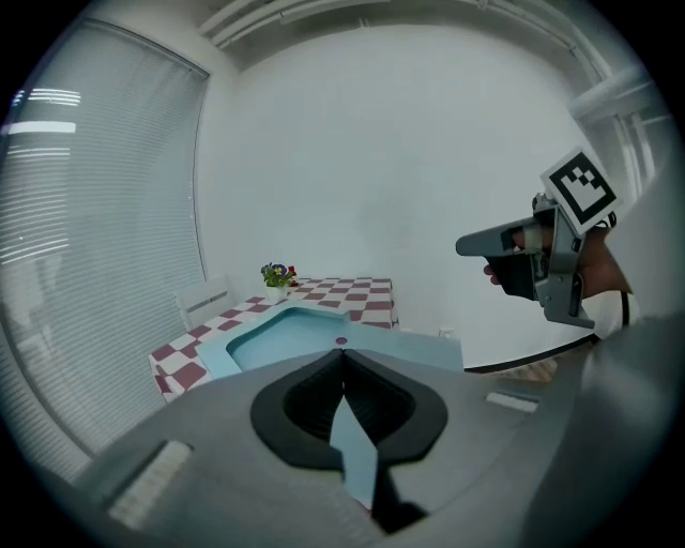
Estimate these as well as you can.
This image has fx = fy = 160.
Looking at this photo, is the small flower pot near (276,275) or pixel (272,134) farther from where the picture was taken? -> pixel (272,134)
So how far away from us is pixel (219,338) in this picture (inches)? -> roughly 12.3 in
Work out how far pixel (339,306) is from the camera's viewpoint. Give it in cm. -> roughly 54.8 cm
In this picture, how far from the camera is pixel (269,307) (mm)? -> roughly 589 mm
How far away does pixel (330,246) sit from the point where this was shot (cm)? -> roughly 86.8 cm
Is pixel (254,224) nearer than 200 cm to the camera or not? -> yes
